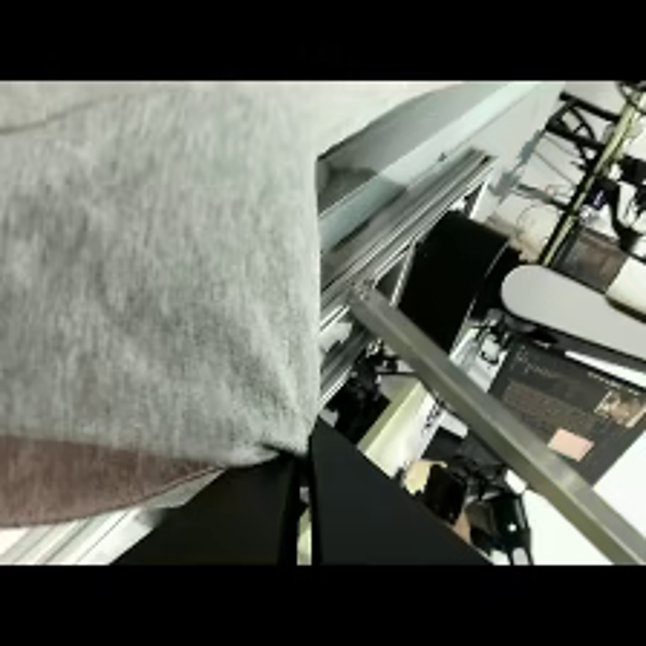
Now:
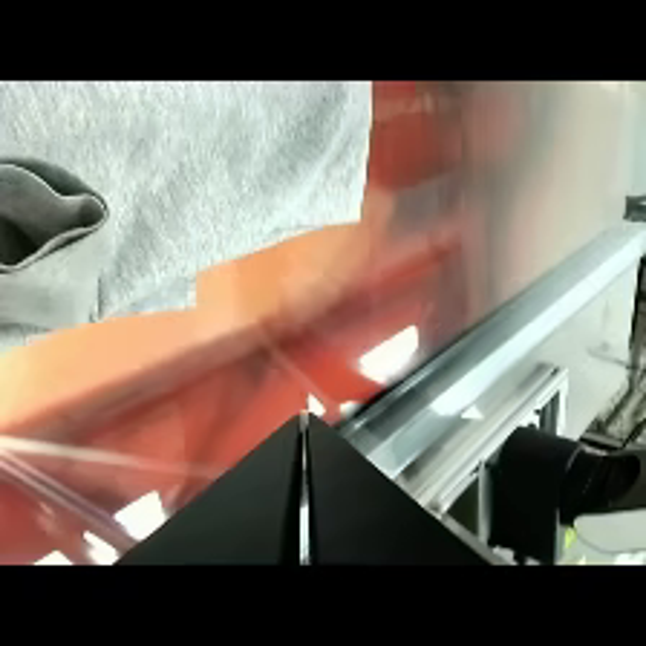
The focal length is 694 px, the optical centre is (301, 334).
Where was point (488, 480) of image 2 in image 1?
[412, 263]
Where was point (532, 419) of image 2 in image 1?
[459, 205]
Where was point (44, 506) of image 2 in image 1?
out of view
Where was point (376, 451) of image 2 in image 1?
[335, 208]
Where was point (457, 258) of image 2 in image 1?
out of view
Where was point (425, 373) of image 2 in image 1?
[389, 129]
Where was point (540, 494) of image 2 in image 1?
[462, 283]
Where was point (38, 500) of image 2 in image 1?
out of view
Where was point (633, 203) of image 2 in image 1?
out of view
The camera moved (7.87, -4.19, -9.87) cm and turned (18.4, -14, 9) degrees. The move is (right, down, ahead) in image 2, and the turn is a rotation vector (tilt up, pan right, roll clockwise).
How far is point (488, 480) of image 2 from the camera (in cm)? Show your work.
Same point in image 1: (412, 263)
Lens distortion: small
With the camera's turn undone = (412, 263) rotated by (-18.4, 14, -9) degrees = (605, 459)
Parallax in x = 605 - 488 = 117 px
Pixels from centre = 605 - 301 = 304 px
Depth = (focal length * move right - pixels from centre * move ahead) / parallax = (694 * 7.87 - 304 * (-9.87)) / 117 = (5461.78 - (-3000.48)) / 117 = 8462.26 / 117 = 72.3 cm
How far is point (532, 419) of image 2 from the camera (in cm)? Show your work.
Same point in image 1: (459, 205)
Lens distortion: small
With the camera's turn undone = (459, 205) rotated by (-18.4, 14, -9) degrees = (642, 390)
Parallax in x = 642 - 532 = 110 px
Pixels from centre = 642 - 301 = 341 px
Depth = (focal length * move right - pixels from centre * move ahead) / parallax = (694 * 7.87 - 341 * (-9.87)) / 110 = (5461.78 - (-3365.67)) / 110 = 8827.45 / 110 = 80.2 cm
